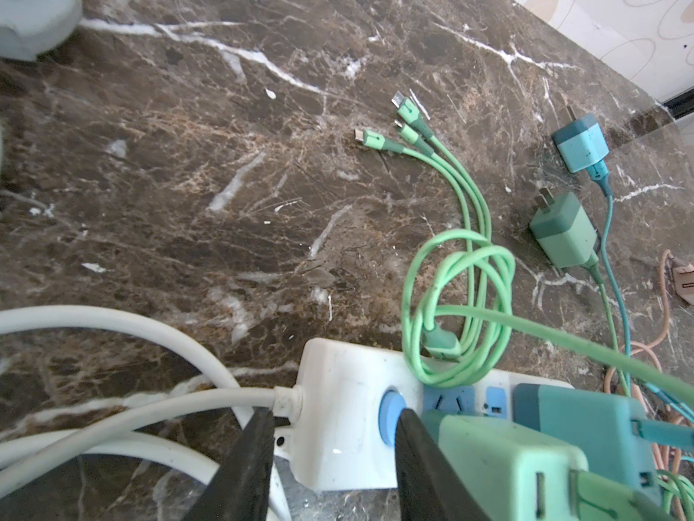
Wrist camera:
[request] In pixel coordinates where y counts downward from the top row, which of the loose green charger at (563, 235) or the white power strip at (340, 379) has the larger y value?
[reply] The white power strip
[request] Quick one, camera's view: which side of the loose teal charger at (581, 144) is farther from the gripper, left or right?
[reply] Right
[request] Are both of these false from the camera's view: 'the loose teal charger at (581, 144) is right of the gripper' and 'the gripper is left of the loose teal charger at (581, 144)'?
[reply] No
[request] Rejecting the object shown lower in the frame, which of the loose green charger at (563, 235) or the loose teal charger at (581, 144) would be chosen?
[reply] The loose teal charger
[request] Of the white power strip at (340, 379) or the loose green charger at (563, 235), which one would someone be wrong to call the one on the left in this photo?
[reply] The loose green charger
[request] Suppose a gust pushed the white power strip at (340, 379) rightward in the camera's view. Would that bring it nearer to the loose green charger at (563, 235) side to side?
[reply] Yes
